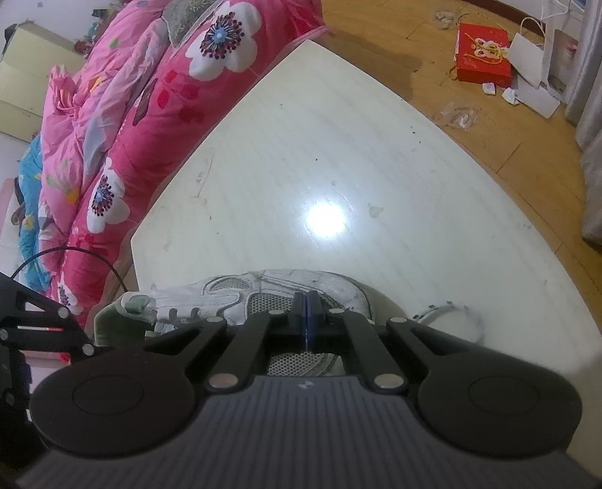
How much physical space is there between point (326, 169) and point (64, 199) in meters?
1.132

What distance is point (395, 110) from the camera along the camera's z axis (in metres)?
0.209

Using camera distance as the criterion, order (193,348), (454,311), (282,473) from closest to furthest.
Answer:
1. (282,473)
2. (193,348)
3. (454,311)

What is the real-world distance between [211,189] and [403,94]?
2.601 feet

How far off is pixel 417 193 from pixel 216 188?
21.3 cm

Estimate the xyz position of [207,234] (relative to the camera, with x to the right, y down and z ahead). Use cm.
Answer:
(-10.8, 0.1, 29.7)

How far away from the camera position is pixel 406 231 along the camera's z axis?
18.8cm

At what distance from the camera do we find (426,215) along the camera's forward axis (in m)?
0.182

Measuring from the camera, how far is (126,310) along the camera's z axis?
161mm

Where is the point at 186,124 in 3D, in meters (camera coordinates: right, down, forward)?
(-0.329, -0.301, 0.686)

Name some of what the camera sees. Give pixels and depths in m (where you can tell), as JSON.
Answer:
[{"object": "white paper bag", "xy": [531, 60]}, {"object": "pink flowered quilt", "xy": [124, 124], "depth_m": 0.732}, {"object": "red box", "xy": [484, 53], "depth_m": 0.630}]

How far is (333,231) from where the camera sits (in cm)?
21.9

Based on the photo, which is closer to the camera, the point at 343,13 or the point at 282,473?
the point at 282,473

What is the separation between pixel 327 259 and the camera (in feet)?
0.716

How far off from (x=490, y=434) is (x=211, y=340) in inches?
2.94

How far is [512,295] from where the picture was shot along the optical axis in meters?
0.141

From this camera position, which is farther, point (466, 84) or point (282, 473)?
point (466, 84)

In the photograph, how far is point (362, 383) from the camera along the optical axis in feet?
0.189
